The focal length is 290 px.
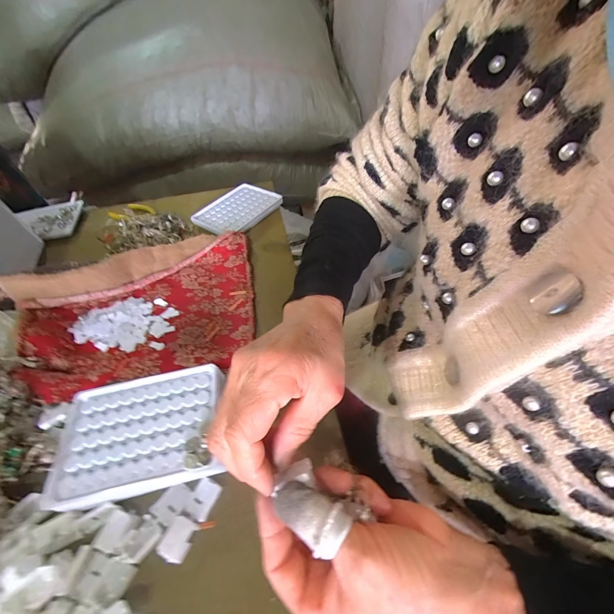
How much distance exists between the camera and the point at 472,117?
0.182 m

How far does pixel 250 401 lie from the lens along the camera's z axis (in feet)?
0.516

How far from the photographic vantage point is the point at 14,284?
0.311 meters

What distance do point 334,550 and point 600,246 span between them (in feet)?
0.615

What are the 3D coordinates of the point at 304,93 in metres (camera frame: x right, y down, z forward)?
(-0.009, -0.759, 1.047)

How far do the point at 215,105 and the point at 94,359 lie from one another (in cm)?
101.8

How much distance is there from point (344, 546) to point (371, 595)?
2.3cm

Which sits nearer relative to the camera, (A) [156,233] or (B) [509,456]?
(B) [509,456]

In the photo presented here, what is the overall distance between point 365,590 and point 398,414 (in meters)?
0.150

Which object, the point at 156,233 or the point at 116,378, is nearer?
the point at 116,378

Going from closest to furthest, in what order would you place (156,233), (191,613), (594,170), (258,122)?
(594,170) → (191,613) → (156,233) → (258,122)

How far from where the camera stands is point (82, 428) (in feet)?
0.834

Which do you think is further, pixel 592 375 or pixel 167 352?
pixel 167 352

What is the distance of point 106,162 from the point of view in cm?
95.6

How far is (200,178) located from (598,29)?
1.346 metres

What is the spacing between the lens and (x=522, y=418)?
0.165 meters

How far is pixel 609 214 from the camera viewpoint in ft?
0.368

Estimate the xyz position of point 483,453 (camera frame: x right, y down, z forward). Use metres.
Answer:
(0.118, 0.098, 0.198)

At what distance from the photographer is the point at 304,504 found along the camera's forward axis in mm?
168

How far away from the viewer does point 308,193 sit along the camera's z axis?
1426mm

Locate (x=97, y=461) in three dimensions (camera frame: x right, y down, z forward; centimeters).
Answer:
(-16.9, 12.4, 23.7)

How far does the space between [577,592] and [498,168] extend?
0.823 ft

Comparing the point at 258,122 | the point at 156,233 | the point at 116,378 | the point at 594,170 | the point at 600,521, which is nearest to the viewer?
the point at 594,170
